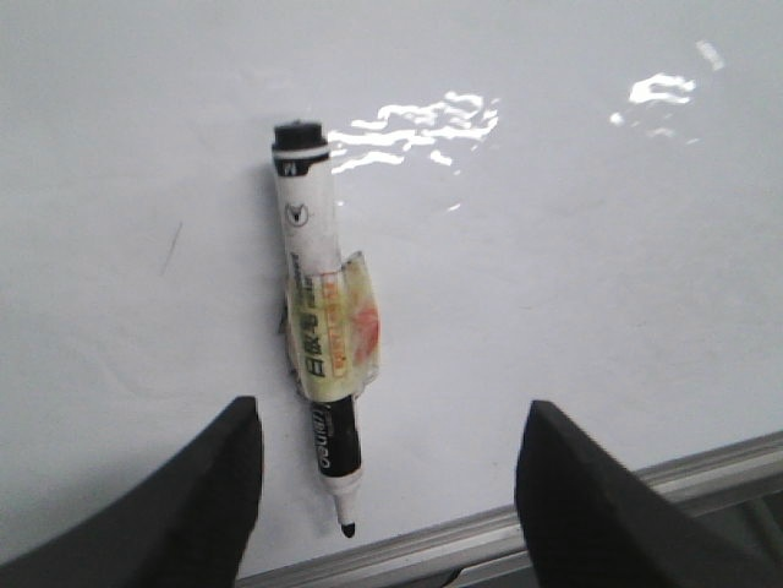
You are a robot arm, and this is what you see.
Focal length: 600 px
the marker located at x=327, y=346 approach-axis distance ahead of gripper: 6.1 cm.
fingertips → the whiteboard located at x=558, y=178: 12.4 cm.
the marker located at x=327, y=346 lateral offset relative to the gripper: Left 1.8 cm.
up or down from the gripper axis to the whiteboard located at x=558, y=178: Up.
